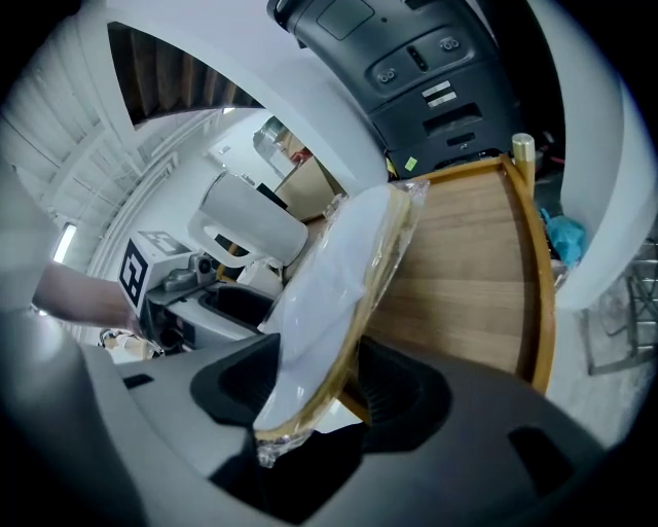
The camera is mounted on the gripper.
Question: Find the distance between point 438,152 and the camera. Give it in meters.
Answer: about 0.420 m

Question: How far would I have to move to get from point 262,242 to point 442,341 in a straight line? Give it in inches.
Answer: about 14.3 in

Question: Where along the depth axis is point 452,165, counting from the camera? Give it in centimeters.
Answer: about 42.3 cm

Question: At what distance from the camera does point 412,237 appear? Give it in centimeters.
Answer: about 16.9 cm

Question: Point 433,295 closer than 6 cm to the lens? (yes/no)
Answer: no

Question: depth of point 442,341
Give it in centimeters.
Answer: about 9.8 cm

